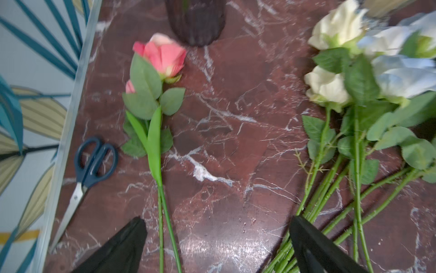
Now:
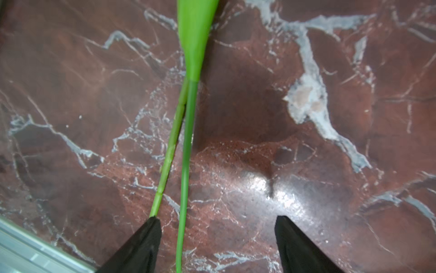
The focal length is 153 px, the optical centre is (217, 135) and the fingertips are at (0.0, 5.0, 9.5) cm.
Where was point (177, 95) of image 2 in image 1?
[157, 195]
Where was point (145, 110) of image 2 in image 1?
[145, 208]
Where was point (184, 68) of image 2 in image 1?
[156, 184]
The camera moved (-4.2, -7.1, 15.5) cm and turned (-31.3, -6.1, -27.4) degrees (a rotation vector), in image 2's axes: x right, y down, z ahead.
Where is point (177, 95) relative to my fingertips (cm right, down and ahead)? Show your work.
Match in image 1: (157, 195)
Lens distortion: small, but non-square pixels can throw off triangulation
Depth by eye ≈ 9.4 cm
Right of the camera ≈ -2.5 cm
Down from the camera ≈ -2.3 cm
From the fingertips = (right, down, depth) - fingertips = (-2.5, -2.3, 9.4) - (0.0, 5.0, 9.5) = (-2.5, -7.3, -0.1) cm
If I closed now, would that point be between the fingertips? no
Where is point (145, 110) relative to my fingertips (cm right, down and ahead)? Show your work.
Match in image 1: (145, 208)
Lens distortion: small, but non-square pixels can throw off triangulation
Depth by eye ≈ 10.1 cm
Right of the camera = (x - centre x) · depth / focal length = (145 - 217) · 10.1 / 153 = -4.8 cm
Down from the camera = (y - centre y) · depth / focal length = (110 - 135) · 10.1 / 153 = -1.7 cm
From the fingertips = (right, down, depth) - fingertips = (-4.8, -1.7, 10.1) - (0.0, 5.0, 9.5) = (-4.8, -6.7, 0.6) cm
If I closed now, would that point be between the fingertips? no
